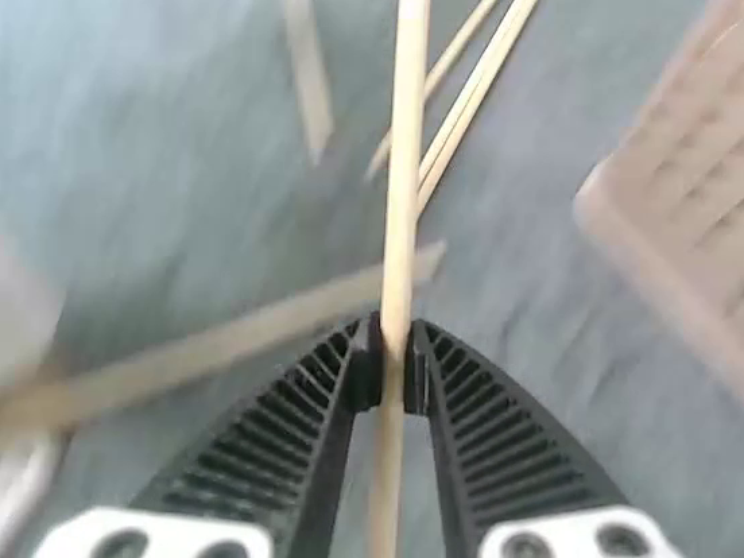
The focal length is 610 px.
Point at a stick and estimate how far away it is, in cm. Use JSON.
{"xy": [64, 403], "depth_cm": 22.9}
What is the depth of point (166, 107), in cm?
28.8
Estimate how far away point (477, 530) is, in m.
0.08
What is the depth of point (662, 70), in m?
0.33
